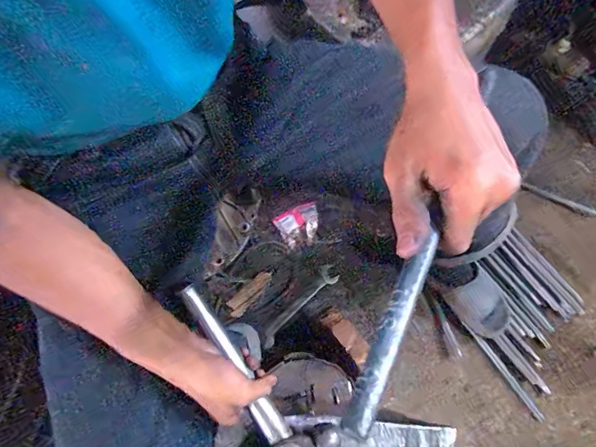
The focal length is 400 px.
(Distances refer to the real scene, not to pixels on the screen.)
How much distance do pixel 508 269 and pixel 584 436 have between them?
36.5 cm

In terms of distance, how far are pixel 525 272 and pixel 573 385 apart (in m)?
0.252

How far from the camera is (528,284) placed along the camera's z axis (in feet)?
2.958

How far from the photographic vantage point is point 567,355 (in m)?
0.876

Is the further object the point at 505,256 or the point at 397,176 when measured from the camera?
the point at 505,256

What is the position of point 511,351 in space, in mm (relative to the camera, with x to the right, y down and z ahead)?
(451, 270, 850)

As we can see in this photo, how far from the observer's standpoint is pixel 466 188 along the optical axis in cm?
24.9

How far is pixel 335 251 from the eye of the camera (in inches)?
37.26

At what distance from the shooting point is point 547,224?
3.166 feet

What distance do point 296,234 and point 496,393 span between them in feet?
1.780

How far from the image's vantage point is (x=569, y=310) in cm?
88.8

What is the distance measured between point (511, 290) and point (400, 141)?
76.4cm

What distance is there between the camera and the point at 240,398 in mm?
396

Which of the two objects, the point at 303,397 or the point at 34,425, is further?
the point at 34,425

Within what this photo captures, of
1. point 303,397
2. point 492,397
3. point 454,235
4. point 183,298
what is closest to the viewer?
point 454,235

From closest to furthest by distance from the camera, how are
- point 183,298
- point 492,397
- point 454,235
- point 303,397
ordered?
point 454,235 < point 183,298 < point 303,397 < point 492,397

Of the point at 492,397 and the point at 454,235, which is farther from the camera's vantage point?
the point at 492,397

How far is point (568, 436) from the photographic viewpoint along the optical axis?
2.713 feet

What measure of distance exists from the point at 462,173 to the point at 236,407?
32.2 centimetres

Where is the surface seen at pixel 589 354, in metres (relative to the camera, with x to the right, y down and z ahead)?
(0.642, 0.289, 0.884)

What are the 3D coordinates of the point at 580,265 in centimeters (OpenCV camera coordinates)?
(66.2, 9.9, 94.2)

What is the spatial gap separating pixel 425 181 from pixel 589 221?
938 millimetres

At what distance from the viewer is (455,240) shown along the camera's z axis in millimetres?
260
